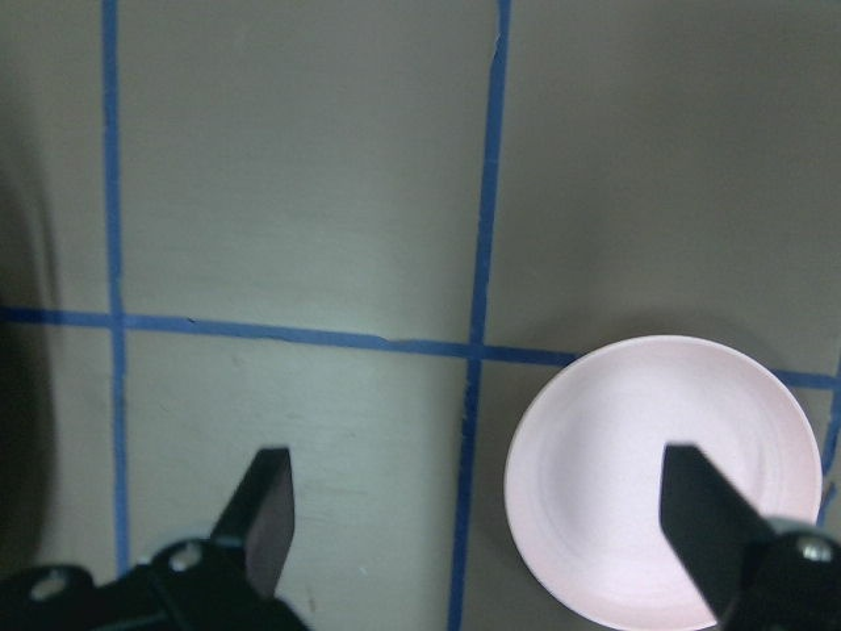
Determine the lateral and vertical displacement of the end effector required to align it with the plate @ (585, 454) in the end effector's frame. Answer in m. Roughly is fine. It's 0.08 m to the right and 0.10 m down.
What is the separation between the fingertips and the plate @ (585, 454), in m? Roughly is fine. About 0.27 m from the plate @ (585, 454).
